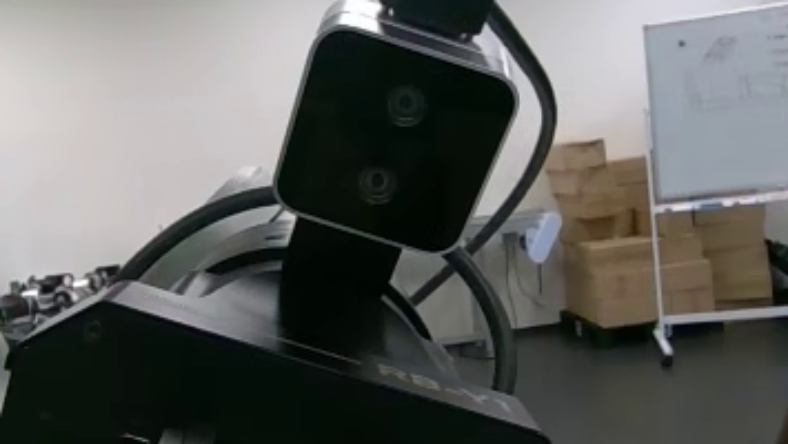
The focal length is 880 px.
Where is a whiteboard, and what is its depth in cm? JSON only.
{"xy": [715, 105], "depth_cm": 410.7}
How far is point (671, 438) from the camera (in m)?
3.340
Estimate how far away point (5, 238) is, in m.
4.804
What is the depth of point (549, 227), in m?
4.788
